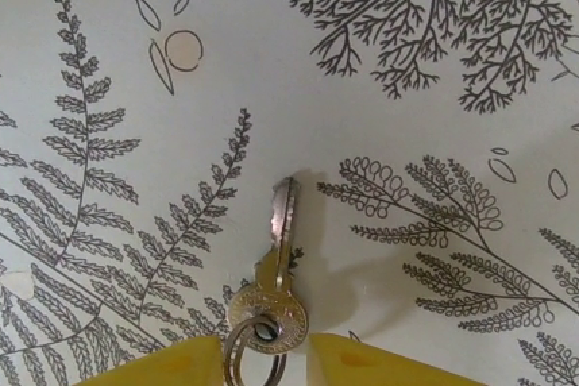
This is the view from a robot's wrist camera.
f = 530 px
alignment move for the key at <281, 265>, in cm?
0.3 cm right / 1.1 cm up
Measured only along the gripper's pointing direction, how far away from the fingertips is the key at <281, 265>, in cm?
Approx. 1.3 cm
